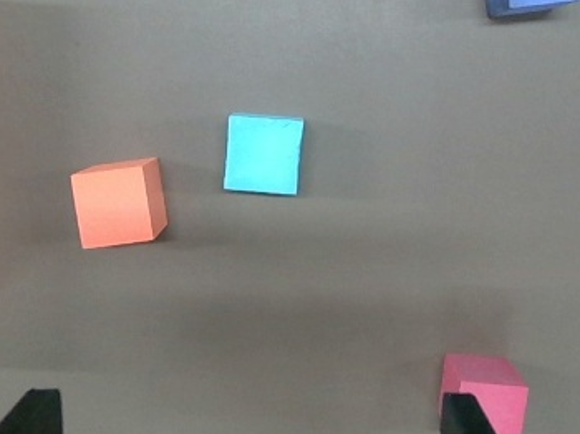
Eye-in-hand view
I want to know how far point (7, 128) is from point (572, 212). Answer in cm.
51.5cm

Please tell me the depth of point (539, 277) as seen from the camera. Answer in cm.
59.3cm

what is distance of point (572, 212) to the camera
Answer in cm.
58.0cm

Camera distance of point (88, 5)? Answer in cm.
54.7cm

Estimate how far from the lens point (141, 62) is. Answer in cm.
55.7cm

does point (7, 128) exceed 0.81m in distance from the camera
nope

